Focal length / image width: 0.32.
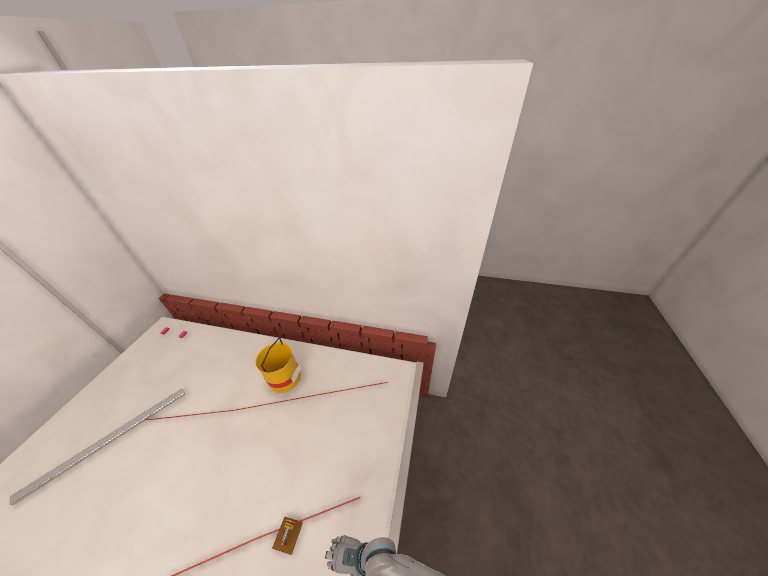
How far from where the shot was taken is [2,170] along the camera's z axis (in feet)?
4.317

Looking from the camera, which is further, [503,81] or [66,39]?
[66,39]

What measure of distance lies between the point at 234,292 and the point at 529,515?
242.8cm

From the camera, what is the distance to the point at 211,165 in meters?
1.316

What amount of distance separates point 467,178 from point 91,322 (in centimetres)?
237.1

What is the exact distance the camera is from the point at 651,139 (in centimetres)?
218.2

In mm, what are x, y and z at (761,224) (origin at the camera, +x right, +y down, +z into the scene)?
(2871, -483, 2075)

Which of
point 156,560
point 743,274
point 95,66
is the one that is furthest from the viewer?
point 743,274

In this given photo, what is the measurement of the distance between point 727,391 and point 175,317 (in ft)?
14.751

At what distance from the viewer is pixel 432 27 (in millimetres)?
2040

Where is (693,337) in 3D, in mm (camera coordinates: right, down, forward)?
(2826, 452, 2491)

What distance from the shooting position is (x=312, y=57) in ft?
7.631

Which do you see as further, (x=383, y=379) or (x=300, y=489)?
(x=383, y=379)

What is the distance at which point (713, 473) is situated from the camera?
6.001 feet

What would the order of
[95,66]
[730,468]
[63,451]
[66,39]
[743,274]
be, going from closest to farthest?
[63,451], [66,39], [95,66], [730,468], [743,274]

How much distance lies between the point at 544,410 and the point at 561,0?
291.0 cm

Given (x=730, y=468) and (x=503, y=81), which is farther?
(x=730, y=468)

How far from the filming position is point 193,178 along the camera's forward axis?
4.558ft

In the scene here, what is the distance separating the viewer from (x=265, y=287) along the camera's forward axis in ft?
6.049

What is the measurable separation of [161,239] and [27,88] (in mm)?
816

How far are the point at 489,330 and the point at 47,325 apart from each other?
3.228 m

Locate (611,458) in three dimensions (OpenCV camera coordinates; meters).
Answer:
(1.593, 1.194, 1.911)

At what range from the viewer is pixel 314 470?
4.137 feet
